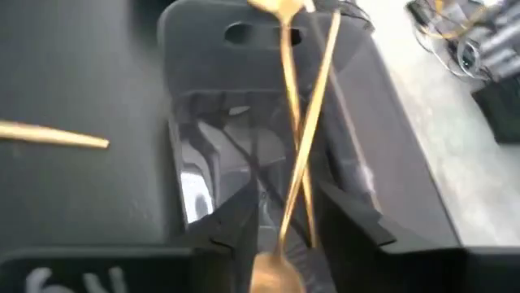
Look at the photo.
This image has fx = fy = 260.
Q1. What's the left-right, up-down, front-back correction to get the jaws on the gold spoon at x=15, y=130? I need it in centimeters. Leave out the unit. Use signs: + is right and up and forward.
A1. (-15.9, 1.1, 5.1)

